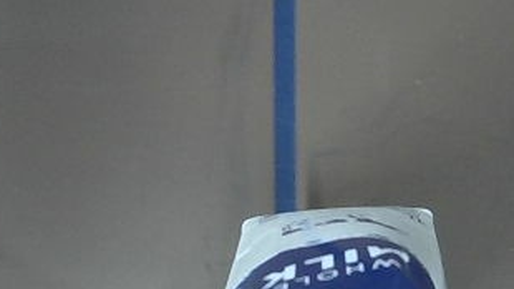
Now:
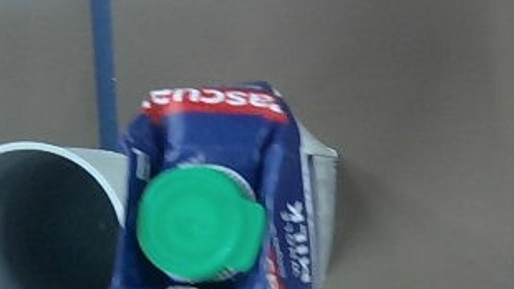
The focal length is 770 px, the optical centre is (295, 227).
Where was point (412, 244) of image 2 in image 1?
out of view
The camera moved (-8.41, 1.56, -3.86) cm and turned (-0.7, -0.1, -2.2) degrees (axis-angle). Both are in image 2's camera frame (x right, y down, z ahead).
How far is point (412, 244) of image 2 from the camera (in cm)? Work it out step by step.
Same point in image 1: out of view, so can't triangulate
Depth ~ 38.9 cm
